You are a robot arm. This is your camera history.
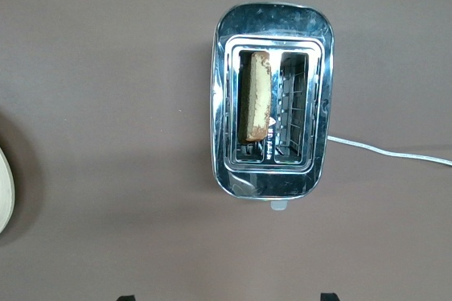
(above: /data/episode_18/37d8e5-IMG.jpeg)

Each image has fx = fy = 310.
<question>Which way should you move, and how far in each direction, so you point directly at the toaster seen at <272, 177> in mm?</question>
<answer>Right 44 mm and up 42 mm</answer>
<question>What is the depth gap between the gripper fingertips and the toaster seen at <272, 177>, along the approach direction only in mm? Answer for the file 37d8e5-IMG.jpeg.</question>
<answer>260 mm</answer>
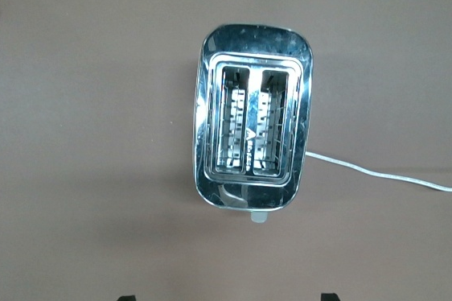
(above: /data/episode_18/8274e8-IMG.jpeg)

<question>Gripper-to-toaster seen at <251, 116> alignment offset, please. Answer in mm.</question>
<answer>Right 16 mm and up 123 mm</answer>
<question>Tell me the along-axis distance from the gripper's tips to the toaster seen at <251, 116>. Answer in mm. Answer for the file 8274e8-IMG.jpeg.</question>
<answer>265 mm</answer>
